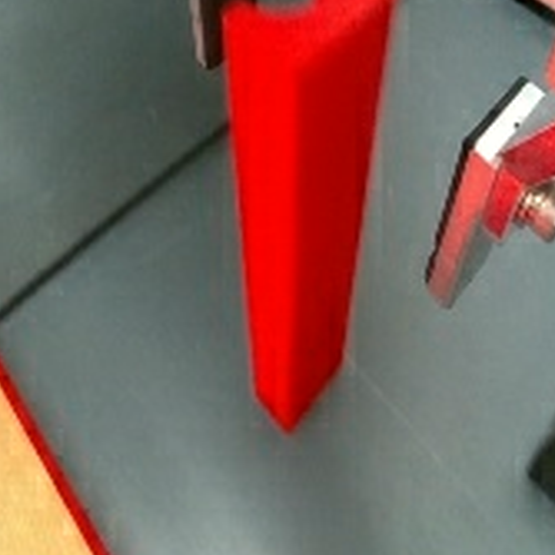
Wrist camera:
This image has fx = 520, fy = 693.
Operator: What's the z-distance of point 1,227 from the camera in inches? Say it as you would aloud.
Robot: ten inches
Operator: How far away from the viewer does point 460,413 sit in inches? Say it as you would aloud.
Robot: nine inches
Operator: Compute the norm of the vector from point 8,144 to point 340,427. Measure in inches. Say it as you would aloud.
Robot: seven inches
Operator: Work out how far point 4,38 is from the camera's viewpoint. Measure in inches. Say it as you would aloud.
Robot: ten inches
